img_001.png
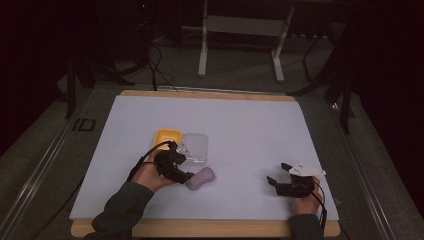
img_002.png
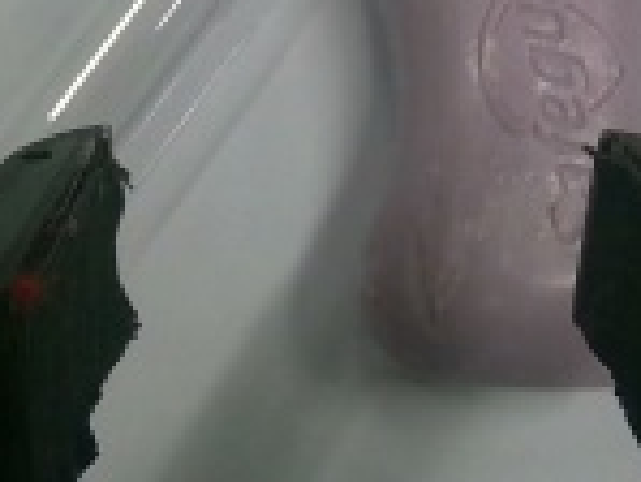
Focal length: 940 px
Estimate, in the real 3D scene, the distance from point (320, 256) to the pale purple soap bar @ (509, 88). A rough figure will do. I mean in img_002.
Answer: 5cm
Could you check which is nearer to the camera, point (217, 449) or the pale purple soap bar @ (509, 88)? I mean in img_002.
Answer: The pale purple soap bar @ (509, 88)
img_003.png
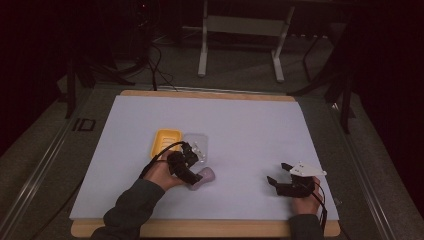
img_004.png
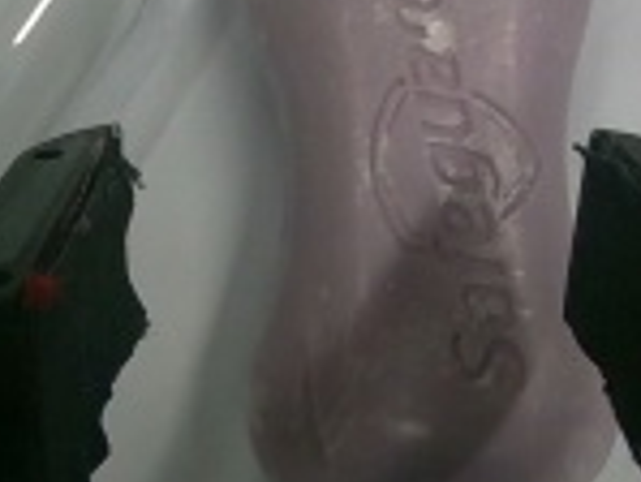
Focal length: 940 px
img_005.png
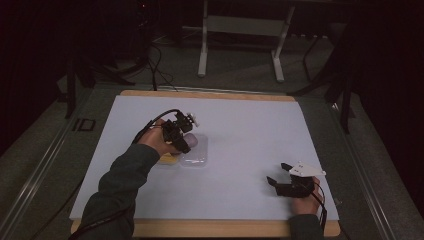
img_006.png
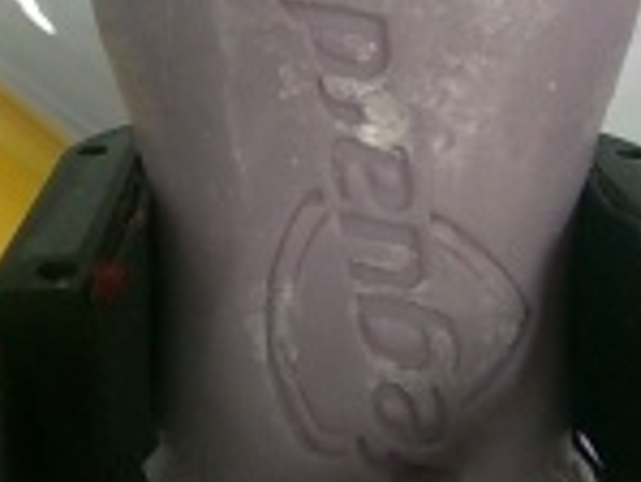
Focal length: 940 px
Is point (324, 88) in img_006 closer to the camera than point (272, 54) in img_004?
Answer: Yes
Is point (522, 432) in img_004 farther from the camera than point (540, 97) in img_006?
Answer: Yes
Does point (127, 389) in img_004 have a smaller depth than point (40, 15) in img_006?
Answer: Yes
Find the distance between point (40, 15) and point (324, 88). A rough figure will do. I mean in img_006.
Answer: 14cm
